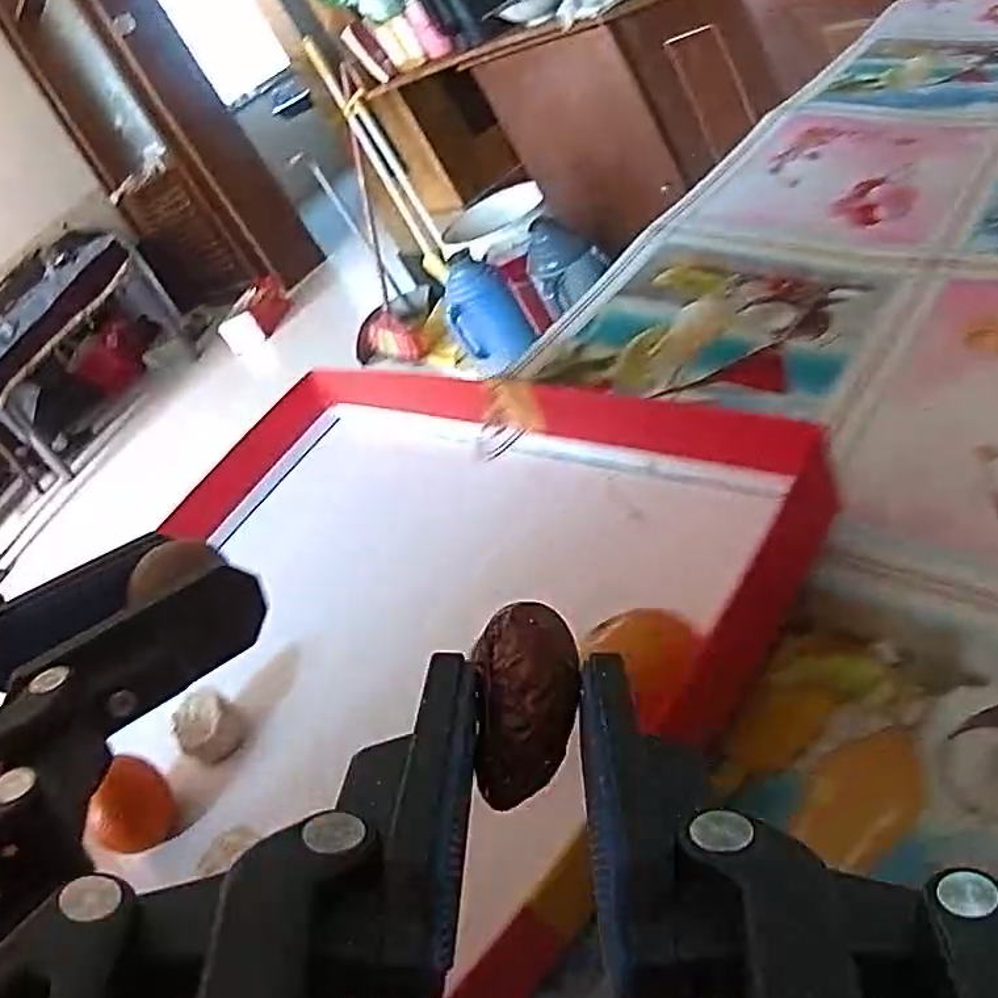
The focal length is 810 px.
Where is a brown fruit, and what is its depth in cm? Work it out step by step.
Pixel: (523, 654)
Endpoints: (522, 603), (530, 794)
Apparent span = sqrt((530 - 522)^2 + (794 - 603)^2) = 191 px
True span ≈ 2.9 cm
Depth = focal length * true span / apparent span = 810 * 2.9 / 191 = 12.3 cm
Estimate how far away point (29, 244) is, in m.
3.91
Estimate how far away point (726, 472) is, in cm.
22.5
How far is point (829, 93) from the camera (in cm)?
42.1
